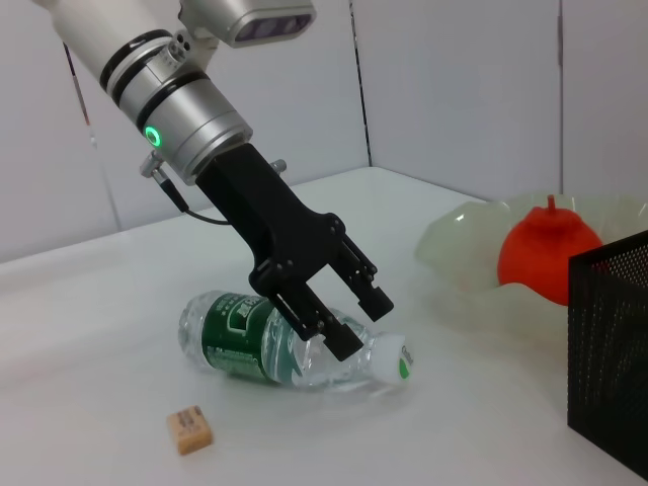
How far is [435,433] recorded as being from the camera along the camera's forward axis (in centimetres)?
38.2

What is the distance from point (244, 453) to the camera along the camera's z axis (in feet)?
1.280

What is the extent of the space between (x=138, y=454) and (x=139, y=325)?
0.194 metres

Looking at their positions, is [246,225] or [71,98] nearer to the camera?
[246,225]

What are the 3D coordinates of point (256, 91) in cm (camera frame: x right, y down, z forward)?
(-10.8, -22.4, 89.9)

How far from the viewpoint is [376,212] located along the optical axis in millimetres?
791

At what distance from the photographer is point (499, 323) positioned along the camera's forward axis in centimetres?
48.8

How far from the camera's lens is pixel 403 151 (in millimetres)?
911

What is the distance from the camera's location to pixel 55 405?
0.473 metres

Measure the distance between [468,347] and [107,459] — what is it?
0.868 feet

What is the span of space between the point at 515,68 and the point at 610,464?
446mm

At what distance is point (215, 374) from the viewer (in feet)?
1.581

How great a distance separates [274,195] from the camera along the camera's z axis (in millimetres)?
361

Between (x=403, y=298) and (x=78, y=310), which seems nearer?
(x=403, y=298)

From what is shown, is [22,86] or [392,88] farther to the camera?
[392,88]

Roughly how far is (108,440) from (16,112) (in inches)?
20.84

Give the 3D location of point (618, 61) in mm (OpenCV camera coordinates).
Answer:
(253, -162, 546)

